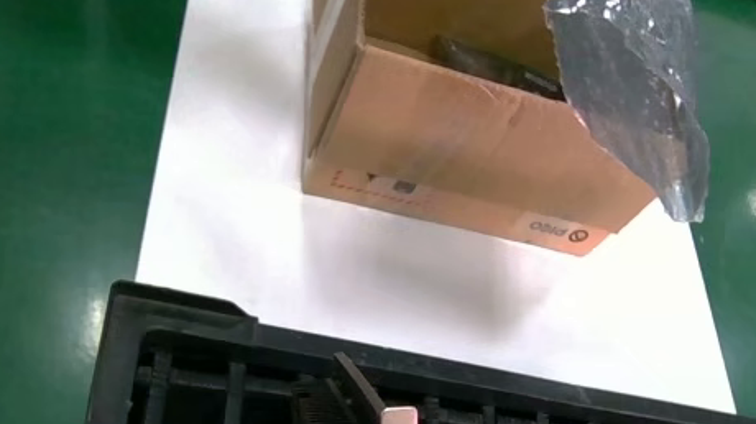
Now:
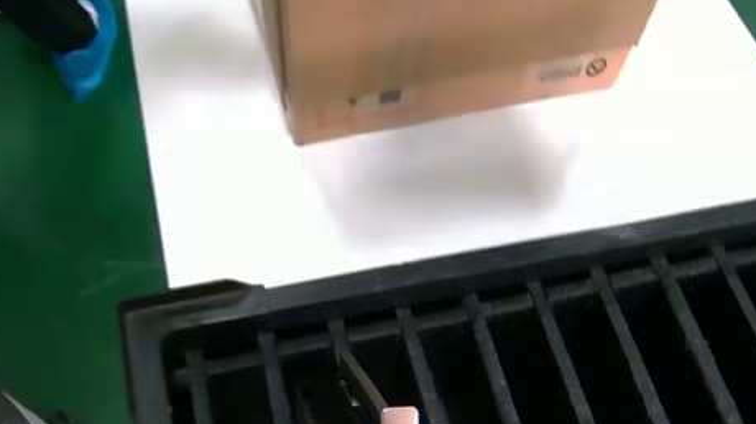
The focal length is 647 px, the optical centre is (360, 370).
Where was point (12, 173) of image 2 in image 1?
out of view
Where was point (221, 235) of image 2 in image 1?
[204, 246]
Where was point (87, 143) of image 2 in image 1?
[69, 89]
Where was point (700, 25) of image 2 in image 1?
[664, 236]
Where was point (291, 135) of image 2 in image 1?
[300, 181]
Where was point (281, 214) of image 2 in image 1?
[268, 249]
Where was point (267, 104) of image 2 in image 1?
[288, 143]
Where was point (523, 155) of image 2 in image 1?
[495, 284]
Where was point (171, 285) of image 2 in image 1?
[139, 273]
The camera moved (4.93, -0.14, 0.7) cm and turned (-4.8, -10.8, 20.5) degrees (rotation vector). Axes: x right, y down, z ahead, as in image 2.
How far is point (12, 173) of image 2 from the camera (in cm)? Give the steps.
Same point in image 1: out of view, so can't triangulate
Depth ≈ 137.1 cm
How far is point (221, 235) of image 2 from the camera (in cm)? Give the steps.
Same point in image 1: (204, 246)
Lens distortion: small
With the camera's turn undone = (204, 246) rotated by (4.8, 10.8, -20.5) degrees = (283, 235)
Shift in x = 283 − 221 = 62 px
Pixels from centre = 283 − 360 = -77 px
Depth = (focal length × move right − pixels from centre × move ahead) / shift = (647 × 4.93 − (-77) × 0.7) / 62 = (3189.71 − (-53.9)) / 62 = 3243.61 / 62 = 52.3 cm
